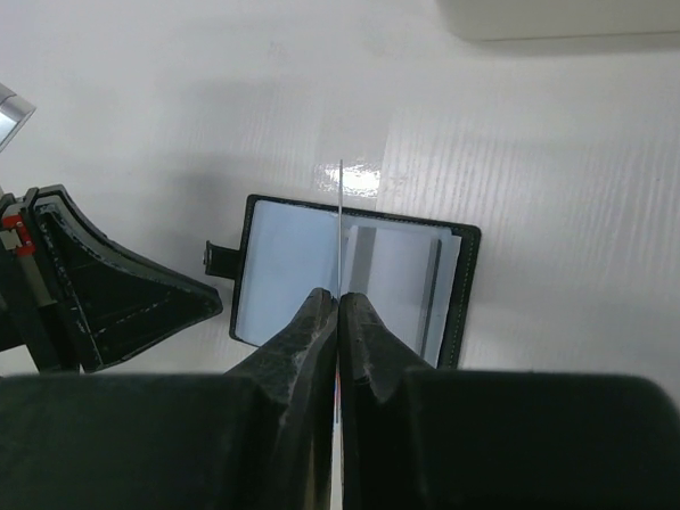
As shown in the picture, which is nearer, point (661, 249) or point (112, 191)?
point (661, 249)

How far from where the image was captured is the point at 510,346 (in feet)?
0.830

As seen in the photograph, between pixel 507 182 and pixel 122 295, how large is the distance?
0.228 metres

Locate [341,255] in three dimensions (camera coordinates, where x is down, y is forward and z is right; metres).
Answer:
(0.001, 0.282, 0.001)

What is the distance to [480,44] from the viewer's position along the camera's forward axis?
0.258 meters

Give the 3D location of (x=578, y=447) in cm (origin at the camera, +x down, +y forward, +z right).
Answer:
(1.3, 3.1, 1.7)

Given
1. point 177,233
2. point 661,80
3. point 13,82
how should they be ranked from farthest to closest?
point 13,82
point 177,233
point 661,80

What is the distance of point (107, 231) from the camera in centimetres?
36.3

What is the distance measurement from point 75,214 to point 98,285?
0.040 metres

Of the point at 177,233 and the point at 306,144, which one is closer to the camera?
the point at 306,144

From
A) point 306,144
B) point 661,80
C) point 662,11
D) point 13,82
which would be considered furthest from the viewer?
point 13,82

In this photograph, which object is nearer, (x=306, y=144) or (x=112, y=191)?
(x=306, y=144)

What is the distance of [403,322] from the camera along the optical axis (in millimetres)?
265

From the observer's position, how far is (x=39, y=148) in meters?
0.395

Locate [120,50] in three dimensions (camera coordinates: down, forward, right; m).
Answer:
(-0.168, 0.362, -0.180)

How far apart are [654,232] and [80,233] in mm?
299

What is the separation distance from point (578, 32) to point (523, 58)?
0.097 feet

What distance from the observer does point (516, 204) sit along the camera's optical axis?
25.3cm

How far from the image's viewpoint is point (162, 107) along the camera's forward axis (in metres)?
0.344

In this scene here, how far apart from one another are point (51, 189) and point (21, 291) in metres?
0.056

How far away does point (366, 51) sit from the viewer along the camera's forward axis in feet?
0.929

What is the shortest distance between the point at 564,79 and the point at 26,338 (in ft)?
1.039

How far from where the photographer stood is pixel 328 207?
0.960 feet
